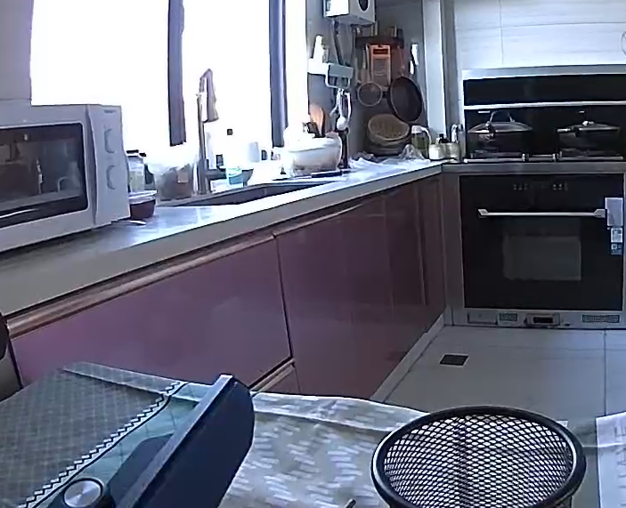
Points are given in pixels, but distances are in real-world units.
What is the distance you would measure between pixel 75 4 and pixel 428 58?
1.955 meters

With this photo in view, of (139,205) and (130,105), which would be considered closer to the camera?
(139,205)

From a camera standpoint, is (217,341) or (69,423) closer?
(69,423)

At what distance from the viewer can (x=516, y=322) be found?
7.817ft

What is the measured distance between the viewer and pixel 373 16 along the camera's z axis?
8.585ft

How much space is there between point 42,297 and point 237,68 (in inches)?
68.25

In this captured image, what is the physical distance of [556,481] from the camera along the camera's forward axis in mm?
204

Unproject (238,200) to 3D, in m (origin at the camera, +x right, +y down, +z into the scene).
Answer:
(-0.232, -0.158, 1.661)

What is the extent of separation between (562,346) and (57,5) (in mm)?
2244

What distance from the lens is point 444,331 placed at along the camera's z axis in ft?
8.101

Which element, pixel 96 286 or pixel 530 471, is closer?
pixel 530 471

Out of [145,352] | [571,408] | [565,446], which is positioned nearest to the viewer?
[565,446]

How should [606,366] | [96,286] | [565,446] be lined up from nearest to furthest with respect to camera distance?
[565,446] → [96,286] → [606,366]

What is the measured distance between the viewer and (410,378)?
2046 mm

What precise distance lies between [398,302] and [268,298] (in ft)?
2.874

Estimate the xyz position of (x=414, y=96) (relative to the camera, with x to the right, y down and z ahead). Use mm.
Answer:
(529, -856, 2853)

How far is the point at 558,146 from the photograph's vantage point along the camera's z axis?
7.505ft

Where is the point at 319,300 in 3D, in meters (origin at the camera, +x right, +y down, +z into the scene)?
(0.015, 0.122, 1.454)

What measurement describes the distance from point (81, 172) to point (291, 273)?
0.570 m

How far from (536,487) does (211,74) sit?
151.8 centimetres

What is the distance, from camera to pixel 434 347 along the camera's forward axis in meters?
2.314

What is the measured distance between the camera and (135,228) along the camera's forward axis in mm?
1069

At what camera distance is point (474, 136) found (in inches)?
96.50
